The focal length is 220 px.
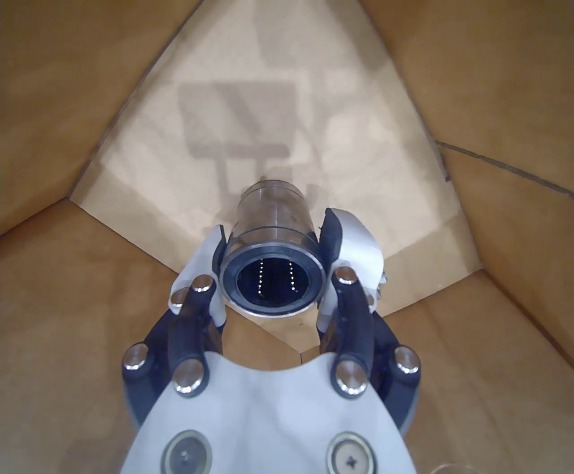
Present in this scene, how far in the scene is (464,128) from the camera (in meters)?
0.10

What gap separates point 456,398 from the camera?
0.15 meters

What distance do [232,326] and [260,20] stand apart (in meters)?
0.23

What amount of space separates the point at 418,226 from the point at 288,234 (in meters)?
0.13

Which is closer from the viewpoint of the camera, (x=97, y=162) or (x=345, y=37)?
(x=345, y=37)

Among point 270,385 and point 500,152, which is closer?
point 270,385

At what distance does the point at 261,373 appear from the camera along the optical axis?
5.8 centimetres

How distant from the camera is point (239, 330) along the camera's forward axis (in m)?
0.21

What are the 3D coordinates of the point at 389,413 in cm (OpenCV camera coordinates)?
(3.1, 5.1, 5.5)

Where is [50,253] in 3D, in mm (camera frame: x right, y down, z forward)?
(-141, 15, 126)

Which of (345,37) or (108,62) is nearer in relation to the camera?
(108,62)

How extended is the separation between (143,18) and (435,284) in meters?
0.28

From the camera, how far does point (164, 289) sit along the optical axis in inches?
6.93

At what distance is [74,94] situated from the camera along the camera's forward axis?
0.266ft

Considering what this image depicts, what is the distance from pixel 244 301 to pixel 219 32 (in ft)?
0.46

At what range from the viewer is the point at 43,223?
0.432 feet

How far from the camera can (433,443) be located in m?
0.14

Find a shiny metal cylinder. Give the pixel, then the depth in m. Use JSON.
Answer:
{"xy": [273, 209], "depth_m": 0.109}
